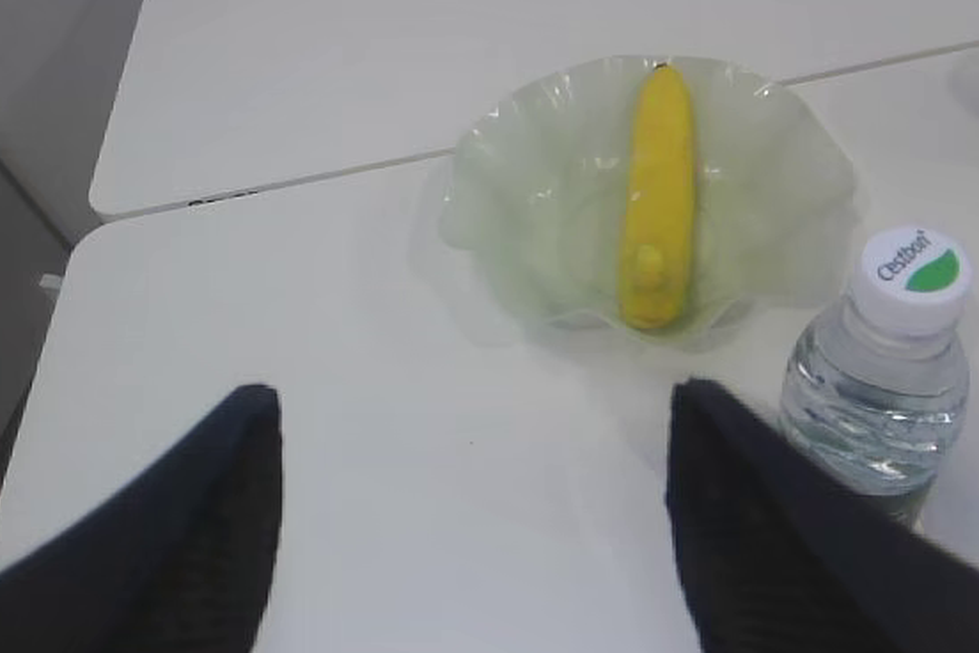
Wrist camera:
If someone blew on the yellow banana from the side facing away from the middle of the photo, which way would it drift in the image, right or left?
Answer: left
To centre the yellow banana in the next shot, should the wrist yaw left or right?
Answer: right
